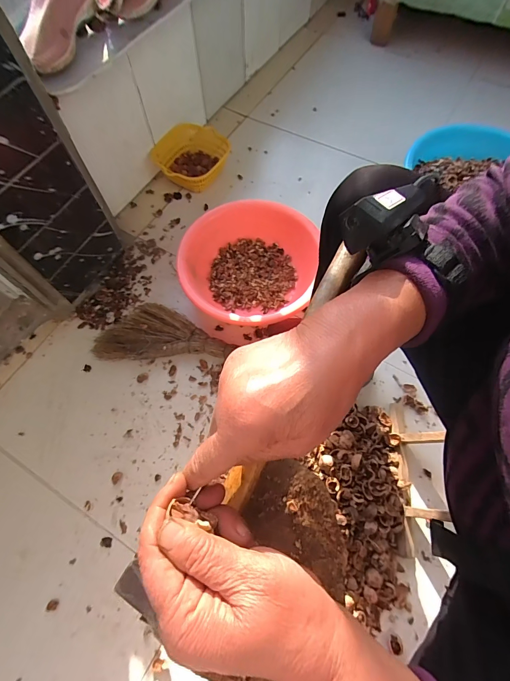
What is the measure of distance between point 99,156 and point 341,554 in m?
0.989

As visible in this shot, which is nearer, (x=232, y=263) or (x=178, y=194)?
(x=232, y=263)

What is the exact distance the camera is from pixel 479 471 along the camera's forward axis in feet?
0.923

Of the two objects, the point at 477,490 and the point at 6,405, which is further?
the point at 6,405

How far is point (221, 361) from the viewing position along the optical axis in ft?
2.520

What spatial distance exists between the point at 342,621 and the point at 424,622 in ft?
1.947

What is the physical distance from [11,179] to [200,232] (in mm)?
380

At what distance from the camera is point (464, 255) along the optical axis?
0.235 metres

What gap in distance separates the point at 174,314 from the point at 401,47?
1.130 m

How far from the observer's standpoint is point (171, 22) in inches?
30.93

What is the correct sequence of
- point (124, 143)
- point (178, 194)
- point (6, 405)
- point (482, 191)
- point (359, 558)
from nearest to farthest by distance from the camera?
point (482, 191) < point (359, 558) < point (6, 405) < point (124, 143) < point (178, 194)

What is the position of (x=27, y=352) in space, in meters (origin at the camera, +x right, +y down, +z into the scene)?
(-0.557, 0.029, 0.808)

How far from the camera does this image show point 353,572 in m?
0.590

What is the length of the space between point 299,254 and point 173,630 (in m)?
0.795

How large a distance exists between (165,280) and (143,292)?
0.064 m

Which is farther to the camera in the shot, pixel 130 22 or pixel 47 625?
pixel 130 22

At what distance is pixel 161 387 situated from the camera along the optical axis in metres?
0.756

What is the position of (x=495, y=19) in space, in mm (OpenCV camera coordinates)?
(817, -1092, 1123)

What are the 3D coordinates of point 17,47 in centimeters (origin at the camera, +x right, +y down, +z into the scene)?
(-34.8, -42.9, 48.4)

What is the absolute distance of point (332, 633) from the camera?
16.5cm

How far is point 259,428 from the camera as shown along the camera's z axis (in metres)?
0.182

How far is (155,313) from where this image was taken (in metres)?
0.786

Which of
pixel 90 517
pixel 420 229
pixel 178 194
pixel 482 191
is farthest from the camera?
pixel 178 194
